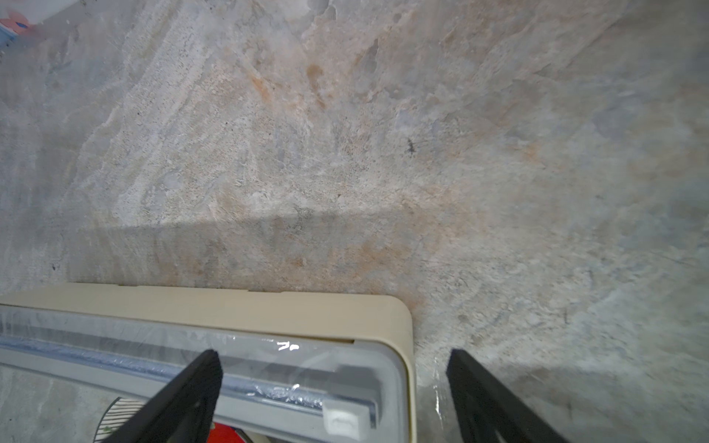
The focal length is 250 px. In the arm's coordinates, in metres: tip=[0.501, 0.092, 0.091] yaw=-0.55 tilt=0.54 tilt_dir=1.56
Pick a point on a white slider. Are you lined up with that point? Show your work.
White slider: pixel (342, 419)
Where the gripper would land: (349, 346)
Offset right in the picture ≈ -0.001 m
Offset up in the picture ≈ -0.025 m
Picture right, in the arm's axes = (cos(yaw), sin(yaw)) = (cos(-0.55), sin(-0.55)) = (0.853, -0.523)
Picture up, in the arm's axes = (-sin(yaw), cos(yaw)) = (0.523, 0.853)
Move = offset right * picture right + offset up * picture up = -0.001 * (0.853, -0.523) + (-0.025) * (0.523, 0.853) = (-0.014, -0.021) m
Target = tip + move = (0.501, 0.092) + (-0.014, -0.021) = (0.487, 0.071) m
Length of the move = sqrt((-0.014)^2 + (-0.021)^2) = 0.025 m
Lined up (within 0.02 m)? 0.025 >= 0.02, so no
